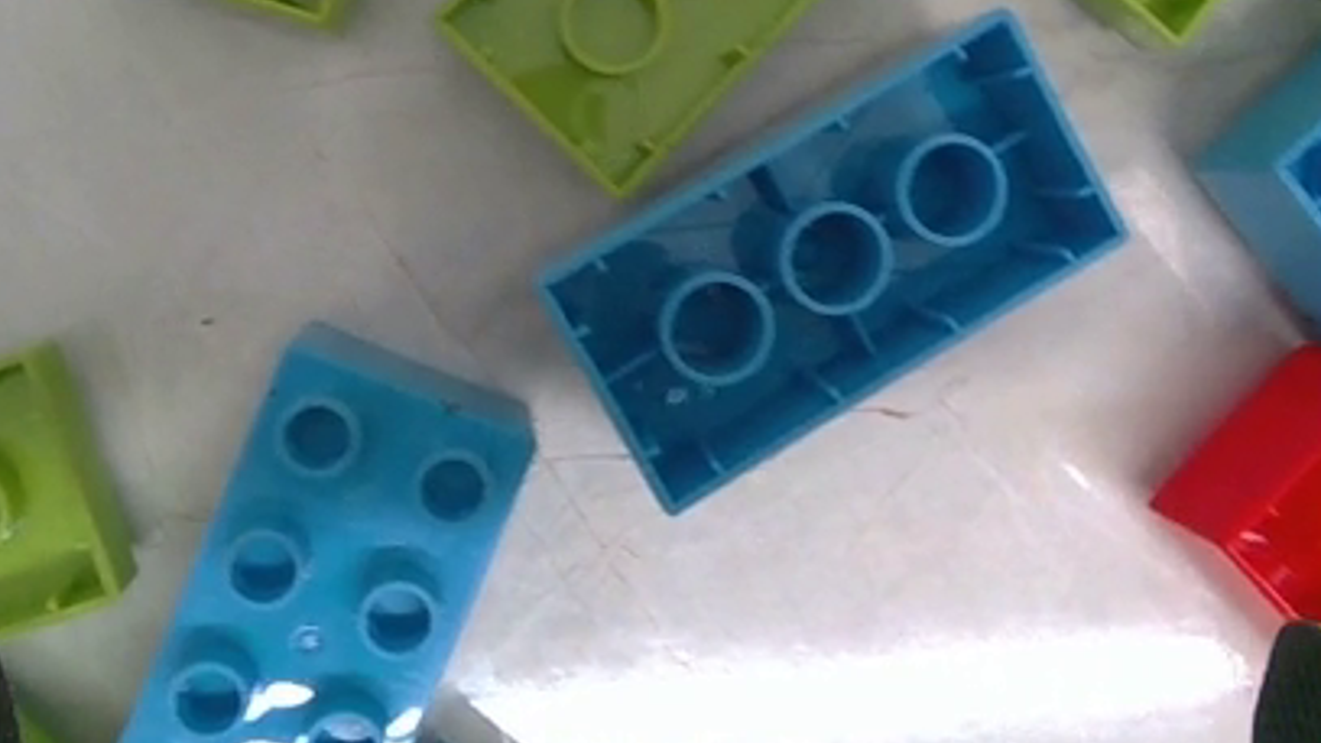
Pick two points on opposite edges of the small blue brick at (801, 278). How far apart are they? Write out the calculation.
Physical size ~ 6.4 cm
Edge pixels: (602, 398), (1067, 119)
Size in pixels = sqrt((1067 - 602)**2 + (398 - 119)**2) = 542 px
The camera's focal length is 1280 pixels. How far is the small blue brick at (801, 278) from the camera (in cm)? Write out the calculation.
Distance from the camera = focal length * physical size / size in pixels = 1280 * 6.4 / 542 = 15.1 cm
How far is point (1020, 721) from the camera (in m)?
0.177
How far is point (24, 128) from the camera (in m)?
0.158
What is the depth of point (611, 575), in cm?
16.9
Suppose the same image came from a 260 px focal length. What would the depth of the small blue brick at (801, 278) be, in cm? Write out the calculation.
Distance from the camera = focal length * physical size / size in pixels = 260 * 6.4 / 542 = 3.1 cm
